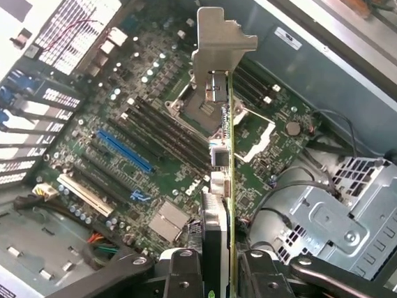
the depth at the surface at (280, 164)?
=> around 15.3 inches
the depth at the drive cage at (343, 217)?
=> around 12.2 inches
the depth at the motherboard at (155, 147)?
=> around 15.2 inches
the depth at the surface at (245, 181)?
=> around 15.3 inches
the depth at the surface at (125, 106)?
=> around 15.2 inches
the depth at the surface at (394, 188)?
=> around 11.5 inches
